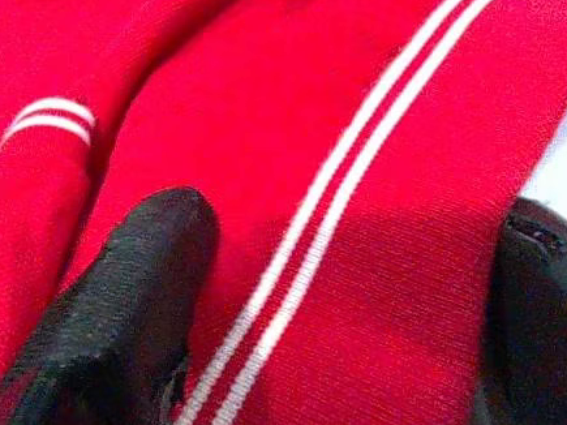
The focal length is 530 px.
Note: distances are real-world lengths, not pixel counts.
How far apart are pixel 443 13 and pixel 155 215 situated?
0.072 m

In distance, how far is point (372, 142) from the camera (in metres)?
0.100

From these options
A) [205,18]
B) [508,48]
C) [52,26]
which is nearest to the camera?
[508,48]

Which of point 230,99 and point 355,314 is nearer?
point 355,314

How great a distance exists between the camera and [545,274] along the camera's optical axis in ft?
0.234

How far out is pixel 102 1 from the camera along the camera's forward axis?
0.168 m

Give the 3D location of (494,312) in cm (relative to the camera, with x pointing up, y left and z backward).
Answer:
(-1.6, -3.4, -8.6)

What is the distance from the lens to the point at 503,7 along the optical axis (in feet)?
0.341

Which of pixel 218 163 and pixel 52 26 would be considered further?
pixel 52 26

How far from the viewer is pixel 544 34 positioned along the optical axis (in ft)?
0.329

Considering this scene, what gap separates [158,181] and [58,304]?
0.153 feet

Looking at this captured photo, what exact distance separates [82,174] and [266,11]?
0.059m

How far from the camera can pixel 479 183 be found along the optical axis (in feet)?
0.288

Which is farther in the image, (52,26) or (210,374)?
(52,26)

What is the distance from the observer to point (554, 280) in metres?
0.069

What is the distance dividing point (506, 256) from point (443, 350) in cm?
1.7

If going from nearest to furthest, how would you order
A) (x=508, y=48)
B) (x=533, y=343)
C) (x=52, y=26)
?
1. (x=533, y=343)
2. (x=508, y=48)
3. (x=52, y=26)

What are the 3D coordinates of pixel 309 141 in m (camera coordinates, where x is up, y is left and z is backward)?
(0.014, -0.005, -0.106)

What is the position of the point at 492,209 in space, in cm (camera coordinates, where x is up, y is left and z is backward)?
(0.1, -3.4, -8.5)

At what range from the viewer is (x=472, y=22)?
104mm

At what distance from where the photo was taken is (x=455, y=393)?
0.259 feet

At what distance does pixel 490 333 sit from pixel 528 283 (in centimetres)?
1.5

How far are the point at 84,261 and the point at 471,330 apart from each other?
0.071 m
